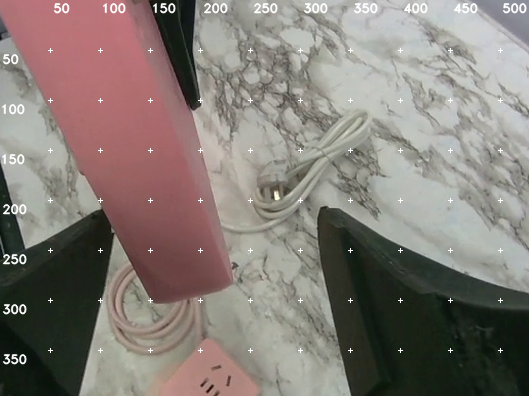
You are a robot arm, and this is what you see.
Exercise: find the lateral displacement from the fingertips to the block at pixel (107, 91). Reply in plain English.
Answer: Maybe 1.1 in left.
